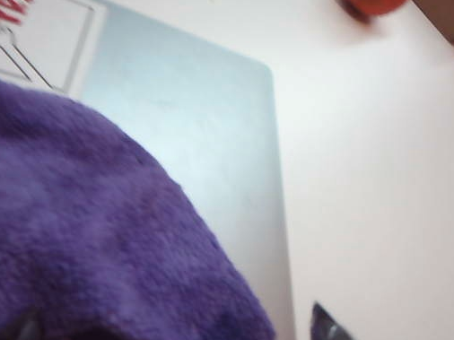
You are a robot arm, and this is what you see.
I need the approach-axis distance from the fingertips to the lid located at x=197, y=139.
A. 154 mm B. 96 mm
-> A. 154 mm
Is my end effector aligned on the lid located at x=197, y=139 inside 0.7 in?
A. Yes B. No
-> B. No
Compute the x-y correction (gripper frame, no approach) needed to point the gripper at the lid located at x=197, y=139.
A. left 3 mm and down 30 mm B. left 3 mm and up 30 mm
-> A. left 3 mm and down 30 mm
